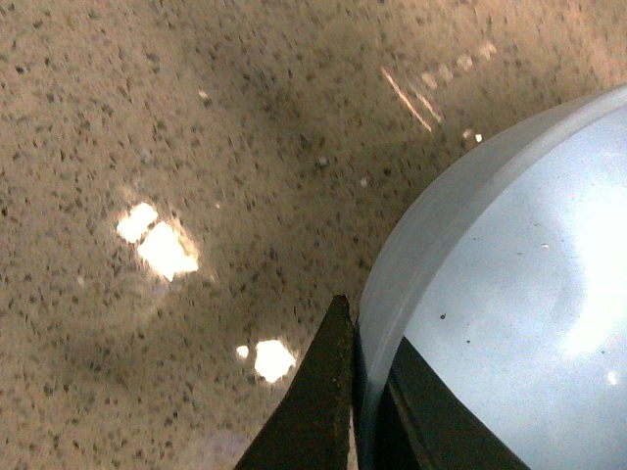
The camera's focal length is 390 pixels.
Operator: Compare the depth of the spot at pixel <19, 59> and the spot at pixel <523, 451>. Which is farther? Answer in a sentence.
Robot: Between the spot at pixel <523, 451> and the spot at pixel <19, 59>, the one that lies farther from the camera is the spot at pixel <523, 451>.
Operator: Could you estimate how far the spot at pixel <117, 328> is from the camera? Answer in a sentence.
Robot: The spot at pixel <117, 328> has a depth from the camera of 11.5 centimeters.
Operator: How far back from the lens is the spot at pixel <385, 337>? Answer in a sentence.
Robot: The z-distance from the camera to the spot at pixel <385, 337> is 6.9 centimeters.
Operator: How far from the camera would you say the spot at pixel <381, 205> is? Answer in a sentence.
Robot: Looking through the camera, the spot at pixel <381, 205> is about 12.7 centimeters away.
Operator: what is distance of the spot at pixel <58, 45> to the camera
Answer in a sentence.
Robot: The range from the camera to the spot at pixel <58, 45> is 10.5 centimeters.
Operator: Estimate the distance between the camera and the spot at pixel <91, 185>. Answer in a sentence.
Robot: The picture puts the spot at pixel <91, 185> at a depth of 11.0 centimeters.
